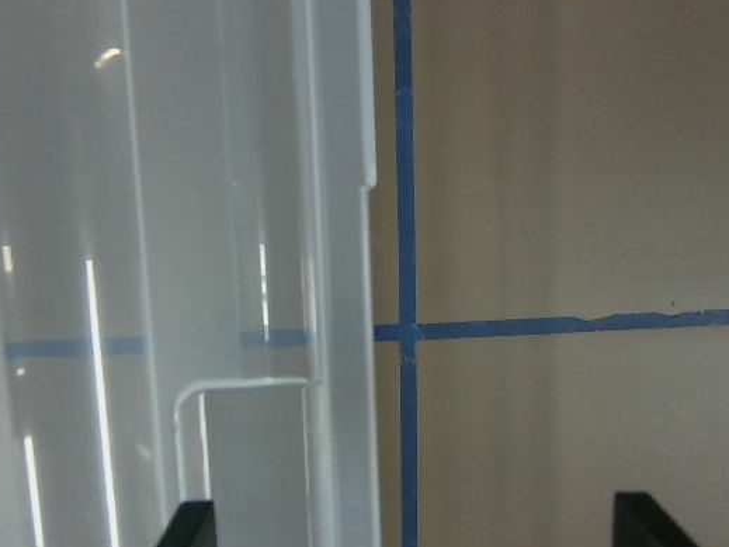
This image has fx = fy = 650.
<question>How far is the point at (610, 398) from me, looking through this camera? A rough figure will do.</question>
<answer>40 cm</answer>
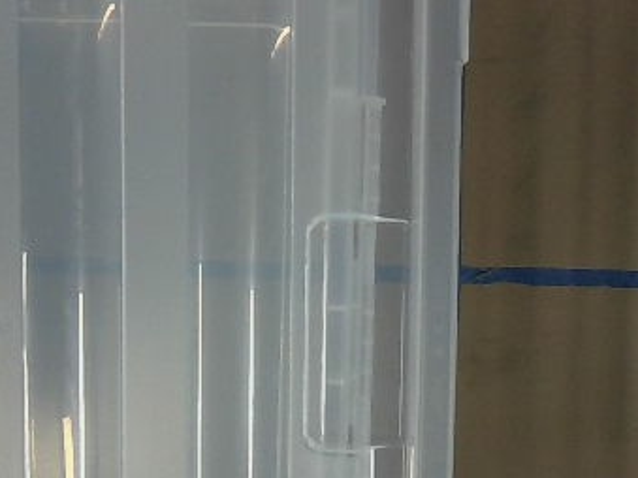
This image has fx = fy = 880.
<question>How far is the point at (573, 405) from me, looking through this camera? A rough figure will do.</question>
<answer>48 cm</answer>
